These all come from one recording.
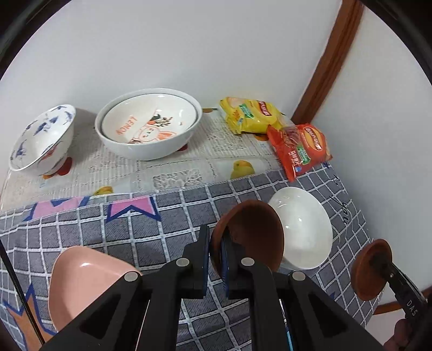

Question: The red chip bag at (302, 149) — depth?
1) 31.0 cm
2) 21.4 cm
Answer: 1)

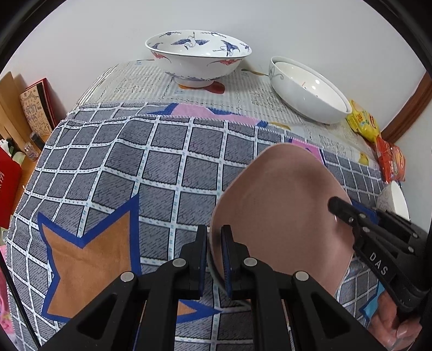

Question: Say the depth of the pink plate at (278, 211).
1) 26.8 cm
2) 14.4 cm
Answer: 2)

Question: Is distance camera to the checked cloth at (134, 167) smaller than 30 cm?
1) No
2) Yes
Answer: 2)

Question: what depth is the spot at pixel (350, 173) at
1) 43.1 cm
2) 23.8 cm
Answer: 2)

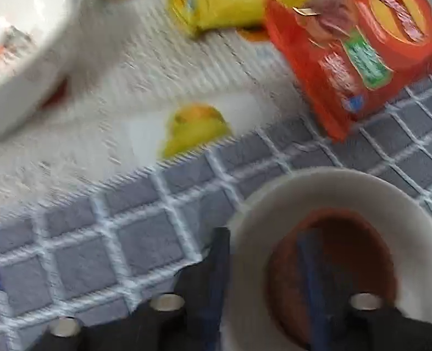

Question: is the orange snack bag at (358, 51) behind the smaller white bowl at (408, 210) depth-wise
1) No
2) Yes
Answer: 2)

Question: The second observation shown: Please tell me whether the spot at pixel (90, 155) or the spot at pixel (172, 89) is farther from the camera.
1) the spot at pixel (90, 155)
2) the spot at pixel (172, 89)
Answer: 2)

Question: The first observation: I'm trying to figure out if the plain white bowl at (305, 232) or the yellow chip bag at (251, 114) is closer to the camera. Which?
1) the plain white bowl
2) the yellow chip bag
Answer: 1)

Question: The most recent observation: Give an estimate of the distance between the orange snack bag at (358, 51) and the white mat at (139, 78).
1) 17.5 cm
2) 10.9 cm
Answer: 1)

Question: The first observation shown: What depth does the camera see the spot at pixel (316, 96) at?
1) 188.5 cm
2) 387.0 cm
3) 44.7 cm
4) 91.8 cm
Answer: 3)

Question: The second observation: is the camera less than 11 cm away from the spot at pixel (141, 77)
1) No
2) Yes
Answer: 1)

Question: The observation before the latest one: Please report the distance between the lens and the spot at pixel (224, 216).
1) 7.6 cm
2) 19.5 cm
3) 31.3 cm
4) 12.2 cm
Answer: 4)

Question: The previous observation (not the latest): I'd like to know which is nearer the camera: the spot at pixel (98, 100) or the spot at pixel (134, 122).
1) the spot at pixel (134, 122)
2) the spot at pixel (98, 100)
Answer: 1)

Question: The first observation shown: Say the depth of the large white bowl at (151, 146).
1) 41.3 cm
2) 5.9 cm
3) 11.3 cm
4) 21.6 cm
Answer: 4)

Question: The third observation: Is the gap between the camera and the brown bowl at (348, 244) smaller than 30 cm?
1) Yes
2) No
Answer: 1)

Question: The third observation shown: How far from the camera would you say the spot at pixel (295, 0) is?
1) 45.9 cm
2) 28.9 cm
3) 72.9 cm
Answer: 2)

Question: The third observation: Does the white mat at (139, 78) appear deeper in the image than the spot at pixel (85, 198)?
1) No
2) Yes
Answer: 2)

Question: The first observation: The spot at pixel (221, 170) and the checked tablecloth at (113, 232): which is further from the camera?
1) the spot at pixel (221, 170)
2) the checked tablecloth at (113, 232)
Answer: 1)

